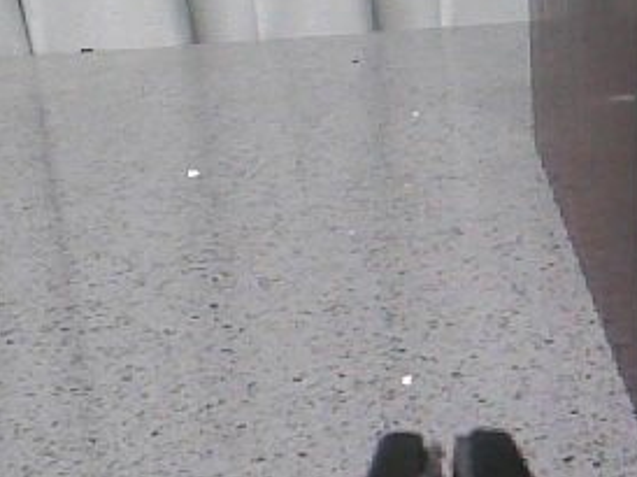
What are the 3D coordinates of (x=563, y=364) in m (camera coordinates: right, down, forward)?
(0.073, 0.037, 0.336)

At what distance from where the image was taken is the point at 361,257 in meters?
0.423

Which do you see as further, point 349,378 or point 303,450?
point 349,378

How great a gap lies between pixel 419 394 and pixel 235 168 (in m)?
0.226

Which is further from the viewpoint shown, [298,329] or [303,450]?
[298,329]

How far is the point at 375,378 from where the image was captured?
0.341 m

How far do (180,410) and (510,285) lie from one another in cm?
12.1

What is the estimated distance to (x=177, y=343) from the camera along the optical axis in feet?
1.242

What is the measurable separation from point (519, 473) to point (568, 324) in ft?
0.866

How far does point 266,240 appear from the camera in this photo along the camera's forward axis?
1.475 ft

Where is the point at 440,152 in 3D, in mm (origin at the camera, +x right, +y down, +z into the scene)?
(56, -39, 522)

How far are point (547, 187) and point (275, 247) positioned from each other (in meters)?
0.117

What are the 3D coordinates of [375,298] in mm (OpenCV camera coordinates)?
(19, 21, 390)

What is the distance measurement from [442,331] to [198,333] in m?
0.080

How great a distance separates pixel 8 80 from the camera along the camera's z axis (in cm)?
72.0

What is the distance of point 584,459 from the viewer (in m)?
0.291

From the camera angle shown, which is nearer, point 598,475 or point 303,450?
point 598,475

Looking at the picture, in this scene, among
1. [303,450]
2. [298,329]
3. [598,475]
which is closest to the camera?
[598,475]

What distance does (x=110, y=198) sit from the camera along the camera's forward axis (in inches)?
20.21

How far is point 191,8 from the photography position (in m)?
0.767

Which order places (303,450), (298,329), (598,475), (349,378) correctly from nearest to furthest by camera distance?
(598,475) → (303,450) → (349,378) → (298,329)

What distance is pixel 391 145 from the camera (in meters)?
0.540

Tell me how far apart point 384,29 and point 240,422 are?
475 mm
